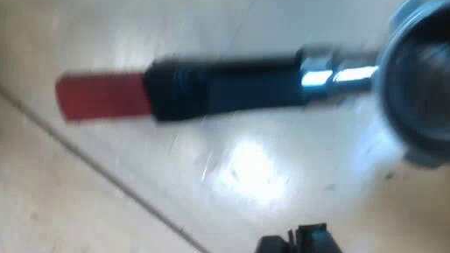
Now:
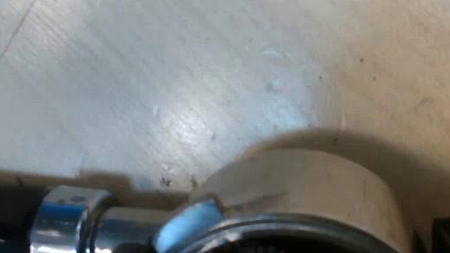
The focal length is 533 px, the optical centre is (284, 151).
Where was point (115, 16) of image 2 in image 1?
out of view
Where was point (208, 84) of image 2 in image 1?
out of view
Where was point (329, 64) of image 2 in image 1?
out of view
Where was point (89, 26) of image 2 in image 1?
out of view
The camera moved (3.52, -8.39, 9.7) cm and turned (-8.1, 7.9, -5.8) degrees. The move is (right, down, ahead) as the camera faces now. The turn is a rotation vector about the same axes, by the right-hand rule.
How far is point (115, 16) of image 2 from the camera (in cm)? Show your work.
In image 1: out of view, so can't triangulate
Depth by eye ≈ 13.3 cm
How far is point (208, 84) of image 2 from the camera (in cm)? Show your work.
In image 1: out of view, so can't triangulate
Depth by eye ≈ 13.2 cm
